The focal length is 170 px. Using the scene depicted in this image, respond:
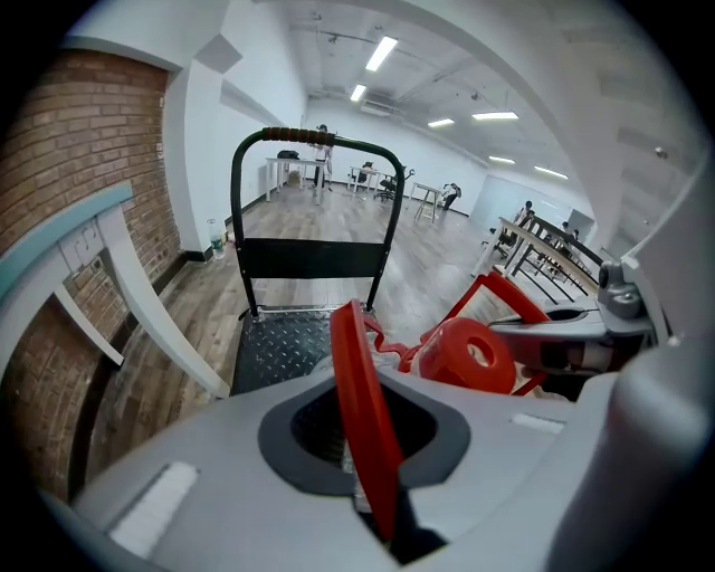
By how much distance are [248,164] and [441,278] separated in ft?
9.310

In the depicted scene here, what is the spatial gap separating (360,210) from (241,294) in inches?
102.84

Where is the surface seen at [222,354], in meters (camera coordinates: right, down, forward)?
(-0.609, 0.314, 0.615)

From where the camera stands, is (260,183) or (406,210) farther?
(406,210)

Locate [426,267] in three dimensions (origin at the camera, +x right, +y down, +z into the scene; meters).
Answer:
(0.719, -0.191, 1.670)

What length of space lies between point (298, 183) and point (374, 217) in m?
2.739

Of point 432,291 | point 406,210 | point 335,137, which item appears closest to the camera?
point 335,137

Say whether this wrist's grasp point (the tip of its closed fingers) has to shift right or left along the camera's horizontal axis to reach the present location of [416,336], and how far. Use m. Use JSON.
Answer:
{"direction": "right", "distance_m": 0.344}

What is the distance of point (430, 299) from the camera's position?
125.8cm

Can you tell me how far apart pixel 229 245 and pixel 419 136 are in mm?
6115

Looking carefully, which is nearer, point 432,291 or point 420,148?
point 432,291

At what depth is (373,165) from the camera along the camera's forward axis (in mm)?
4807

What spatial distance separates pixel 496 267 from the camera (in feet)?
6.761

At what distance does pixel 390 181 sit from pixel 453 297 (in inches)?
161.99

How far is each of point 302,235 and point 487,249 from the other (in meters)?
2.000

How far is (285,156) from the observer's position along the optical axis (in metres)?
2.386

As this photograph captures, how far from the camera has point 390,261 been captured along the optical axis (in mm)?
1607

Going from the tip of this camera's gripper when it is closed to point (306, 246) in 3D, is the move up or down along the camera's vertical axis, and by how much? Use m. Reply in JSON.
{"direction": "up", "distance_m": 0.173}

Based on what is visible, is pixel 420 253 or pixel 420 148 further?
pixel 420 148

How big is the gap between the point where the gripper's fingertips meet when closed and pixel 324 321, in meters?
0.622

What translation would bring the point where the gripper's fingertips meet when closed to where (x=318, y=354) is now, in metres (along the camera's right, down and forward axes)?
(-0.147, 0.200, 0.474)

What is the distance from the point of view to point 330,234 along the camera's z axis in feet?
6.022

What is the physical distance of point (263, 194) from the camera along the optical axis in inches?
100.01

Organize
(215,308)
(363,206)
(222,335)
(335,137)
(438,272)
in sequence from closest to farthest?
(335,137) → (222,335) → (215,308) → (438,272) → (363,206)

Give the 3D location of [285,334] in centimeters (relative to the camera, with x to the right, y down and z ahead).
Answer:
(-28.0, 19.1, 61.5)

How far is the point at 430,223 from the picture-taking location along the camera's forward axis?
3.375 meters

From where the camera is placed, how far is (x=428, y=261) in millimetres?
1796
